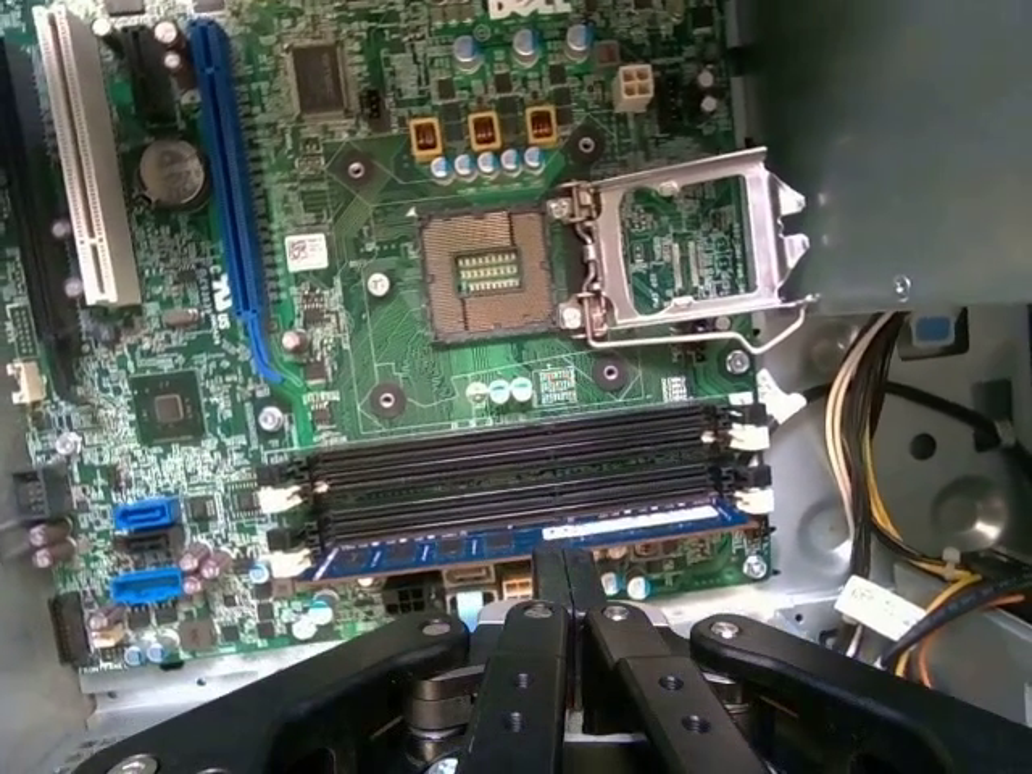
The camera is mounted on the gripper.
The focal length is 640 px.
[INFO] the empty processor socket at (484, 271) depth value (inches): 8.2
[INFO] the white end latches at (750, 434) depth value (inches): 7.8
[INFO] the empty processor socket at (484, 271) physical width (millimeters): 39
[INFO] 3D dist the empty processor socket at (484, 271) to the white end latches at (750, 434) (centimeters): 9.9
